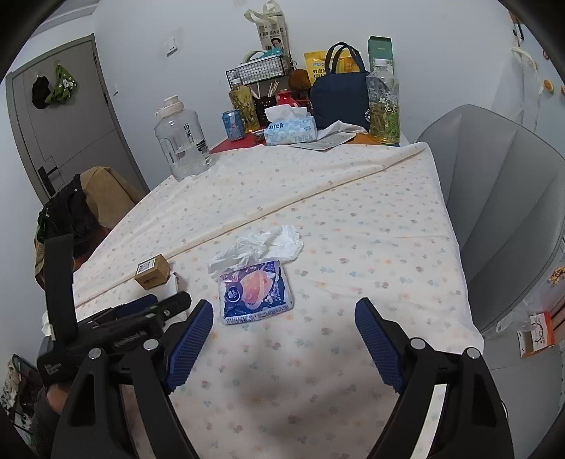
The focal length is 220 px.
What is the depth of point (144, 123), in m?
1.13
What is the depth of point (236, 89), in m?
0.65
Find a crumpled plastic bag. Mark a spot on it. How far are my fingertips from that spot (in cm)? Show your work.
Where the fingertips would meet: at (284, 301), depth: about 12.9 cm
Crumpled plastic bag: at (261, 245), depth: about 25.0 cm
Ahead = object depth - fingertip depth = 25.0 - 12.9 = 12.1 cm
Right of the fingertips: about -2.6 cm
Down from the fingertips: about -3.2 cm
Straight-line distance = sqrt(ahead^2 + right^2 + down^2) = sqrt(12.1^2 + (-2.6)^2 + (-3.2)^2) = 12.8 cm
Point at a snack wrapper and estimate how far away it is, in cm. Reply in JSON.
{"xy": [256, 291], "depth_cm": 20.5}
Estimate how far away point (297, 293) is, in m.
0.22
